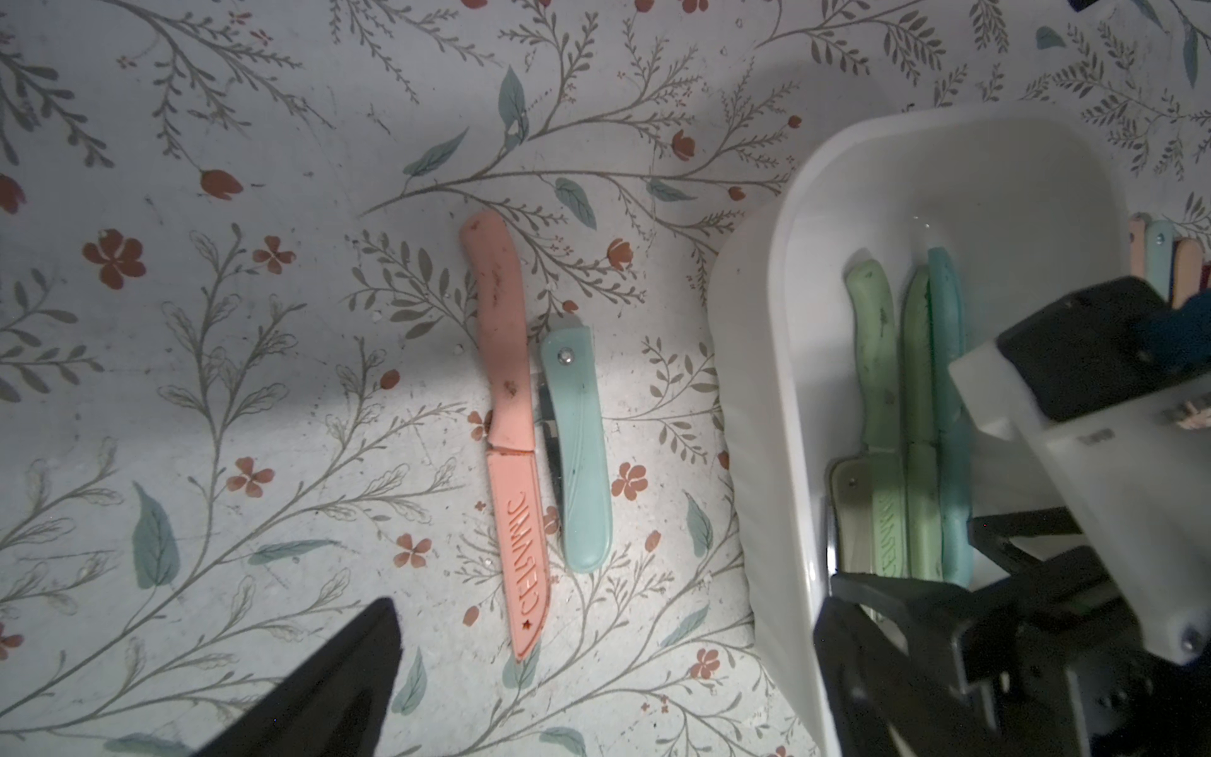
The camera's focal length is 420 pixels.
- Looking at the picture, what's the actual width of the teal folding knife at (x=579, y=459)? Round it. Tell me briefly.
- Around 1 in across.
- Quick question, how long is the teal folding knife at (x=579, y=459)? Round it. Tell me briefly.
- 4 in or so.
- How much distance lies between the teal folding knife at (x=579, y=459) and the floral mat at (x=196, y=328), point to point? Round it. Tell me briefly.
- Just about 6 in.
